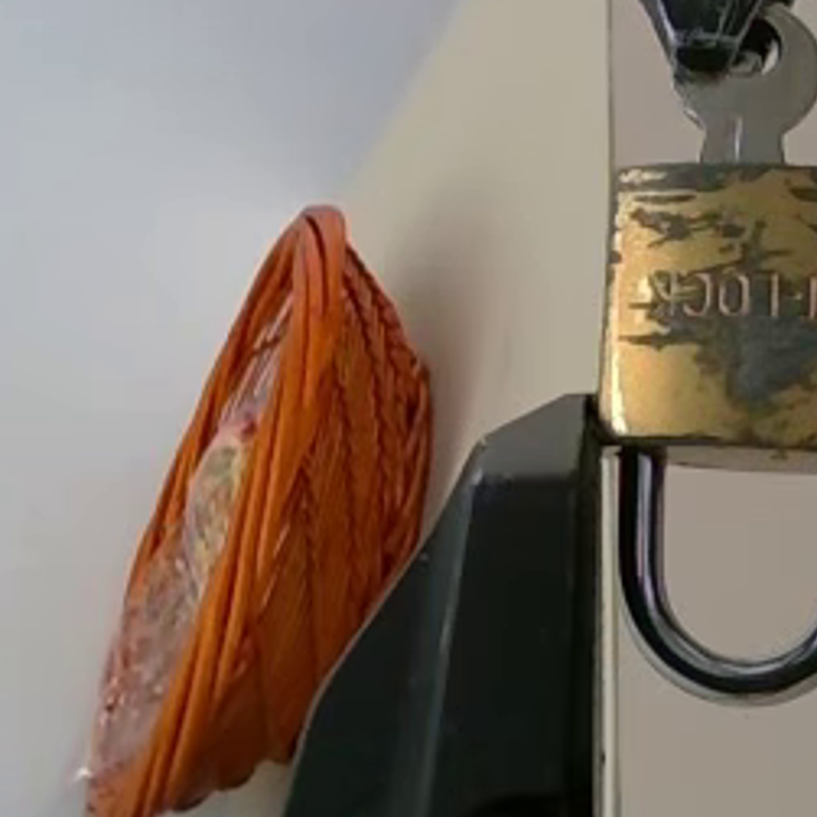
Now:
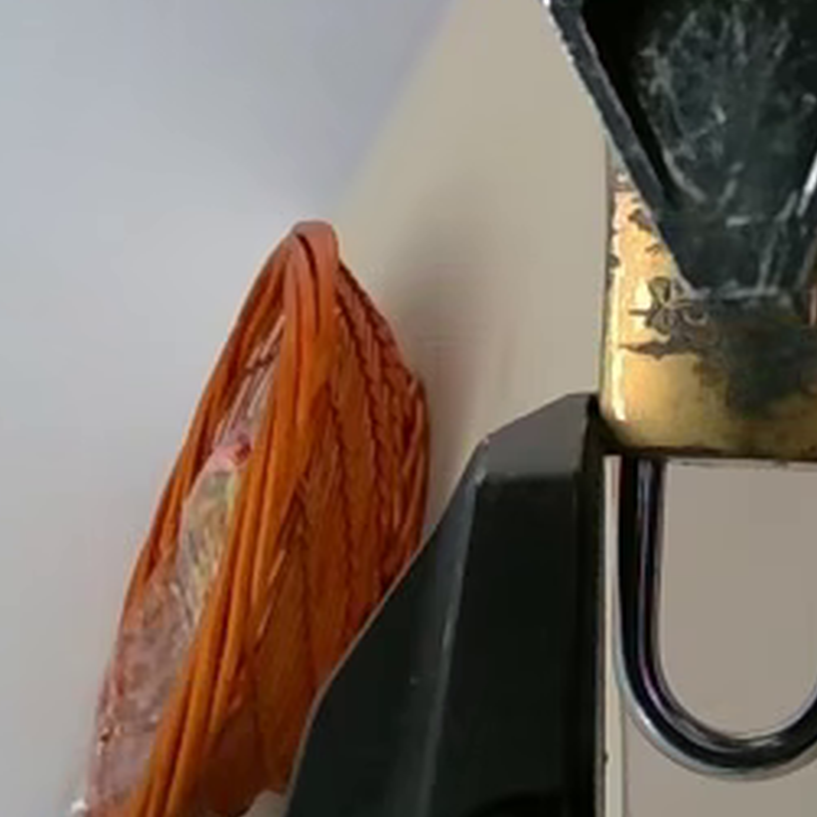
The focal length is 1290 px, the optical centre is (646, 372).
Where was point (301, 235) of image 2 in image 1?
[309, 218]
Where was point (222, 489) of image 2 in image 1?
[228, 466]
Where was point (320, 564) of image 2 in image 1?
[324, 538]
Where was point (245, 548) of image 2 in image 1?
[251, 522]
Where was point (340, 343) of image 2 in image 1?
[346, 324]
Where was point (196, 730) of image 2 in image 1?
[201, 699]
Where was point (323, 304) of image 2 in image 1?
[331, 285]
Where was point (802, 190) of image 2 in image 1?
moved
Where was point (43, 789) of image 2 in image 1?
[48, 757]
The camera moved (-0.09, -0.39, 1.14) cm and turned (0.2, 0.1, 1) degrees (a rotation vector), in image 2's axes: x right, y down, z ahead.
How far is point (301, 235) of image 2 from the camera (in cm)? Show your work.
Same point in image 1: (309, 218)
Lens distortion: small
Without the rotation = (309, 218) rotated by (-0.2, -0.1, -1) degrees = (304, 228)
Shift in y = 228 - 235 = -7 px, too small to triangulate
Estimated depth: about 53.4 cm
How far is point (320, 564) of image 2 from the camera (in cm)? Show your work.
Same point in image 1: (324, 538)
Lens distortion: small
Without the rotation = (324, 538) rotated by (-0.2, -0.1, -1) degrees = (324, 548)
Shift in y = 548 - 564 = -16 px
Pixels from centre = 548 - 372 = 176 px
Depth = (focal length * move down - pixels from centre * move ahead) / shift = (1290 * (-0.39) - 176 * 1.14) / (-16) = (-503.1 - 200.64) / (-16) = -703.74 / (-16) = 44.0 cm
